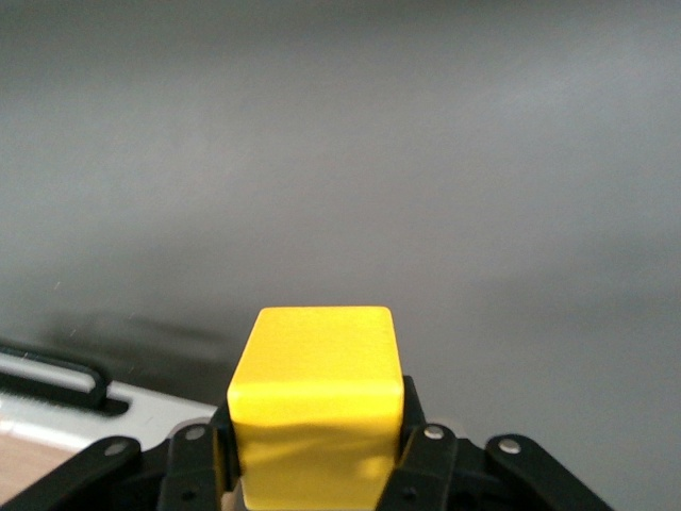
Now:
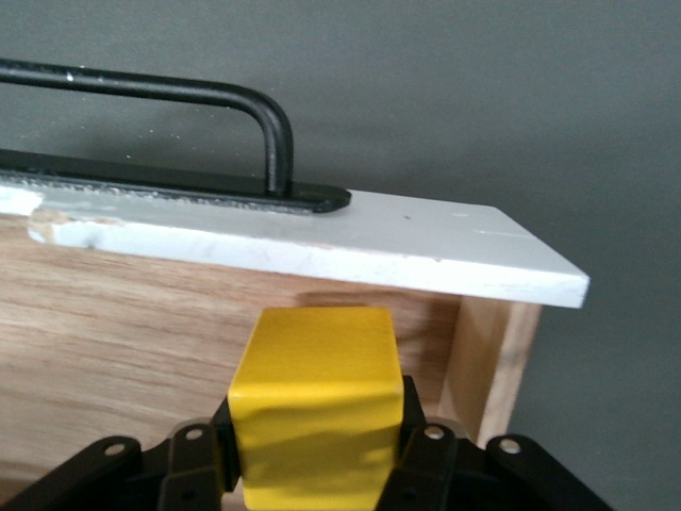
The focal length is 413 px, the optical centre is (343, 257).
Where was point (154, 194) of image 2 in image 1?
[45, 404]
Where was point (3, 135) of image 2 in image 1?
[7, 309]
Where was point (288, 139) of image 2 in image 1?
[102, 387]
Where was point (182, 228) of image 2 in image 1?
[44, 427]
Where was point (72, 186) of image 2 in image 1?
[16, 397]
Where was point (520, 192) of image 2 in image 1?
hidden
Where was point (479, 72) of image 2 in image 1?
hidden
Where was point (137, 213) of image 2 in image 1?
[33, 417]
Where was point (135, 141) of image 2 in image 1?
[81, 322]
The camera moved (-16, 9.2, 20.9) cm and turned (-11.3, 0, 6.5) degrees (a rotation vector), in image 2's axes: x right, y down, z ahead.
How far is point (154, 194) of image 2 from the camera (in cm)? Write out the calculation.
In image 1: (45, 404)
Lens distortion: small
Without the rotation = (45, 404) rotated by (11.3, 0, -6.5) degrees = (74, 348)
Disparity in y = 348 - 194 = 154 px
Pixels from centre = 348 - 257 = 91 px
Depth = (focal length × move down - pixels from centre × move ahead) / disparity = (413 × 9.2 - 91 × 20.9) / 154 = (3799.6 - 1901.9) / 154 = 1897.7 / 154 = 12.3 cm
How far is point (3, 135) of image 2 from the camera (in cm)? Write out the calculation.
In image 1: (7, 309)
Lens distortion: small
Without the rotation = (7, 309) rotated by (11.3, 0, -6.5) degrees = (15, 265)
Disparity in y = 265 - 135 = 130 px
Pixels from centre = 265 - 257 = 8 px
Depth = (focal length × move down - pixels from centre × move ahead) / disparity = (413 × 9.2 - 8 × 20.9) / 130 = (3799.6 - 167.2) / 130 = 3632.4 / 130 = 27.9 cm
